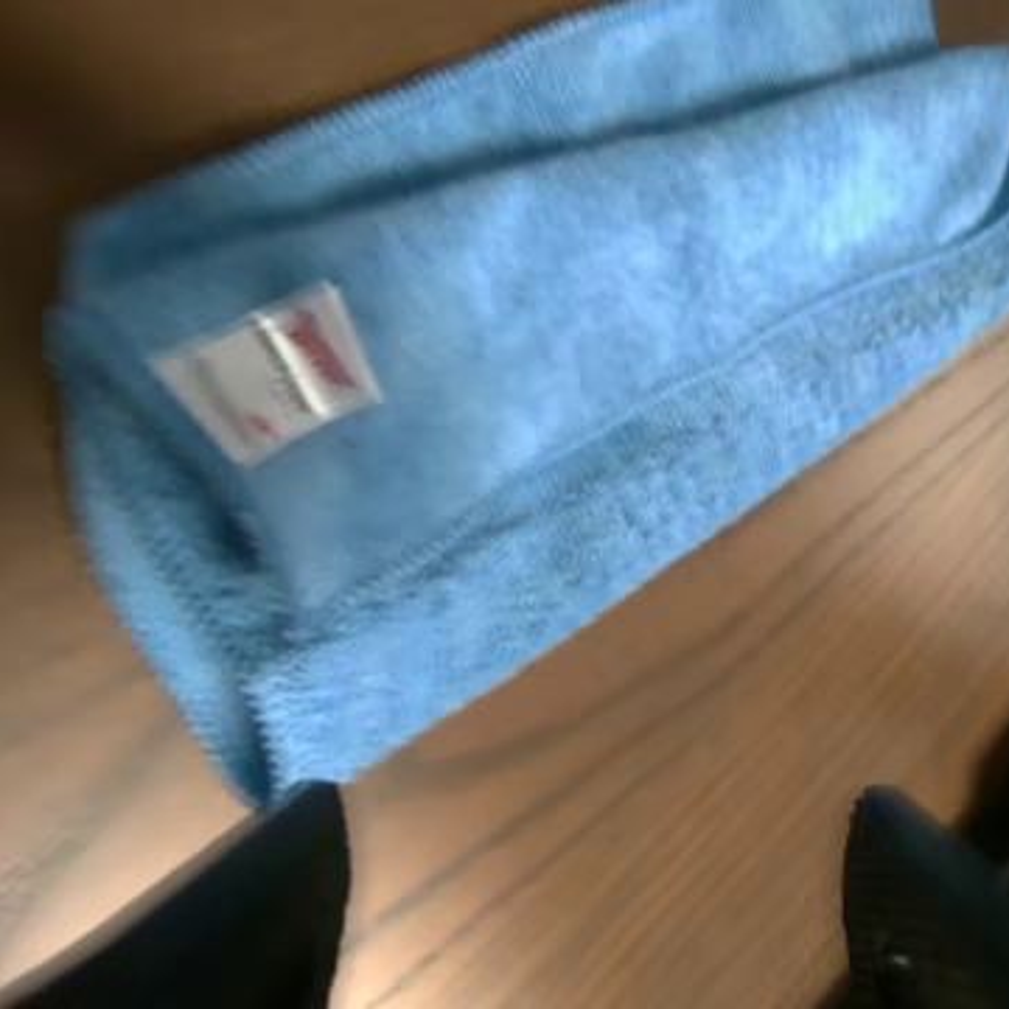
Regarding the picture, is the small white tag at (x=264, y=379) down or up from the blue cloth at (x=676, y=225)?
down
Is the gripper opening of 5 centimetres too narrow to fit around the small white tag at (x=264, y=379)?
no
For a robot that picked up the small white tag at (x=264, y=379), which way would it carry it to reach the blue cloth at (x=676, y=225), left or right in the frame?
right
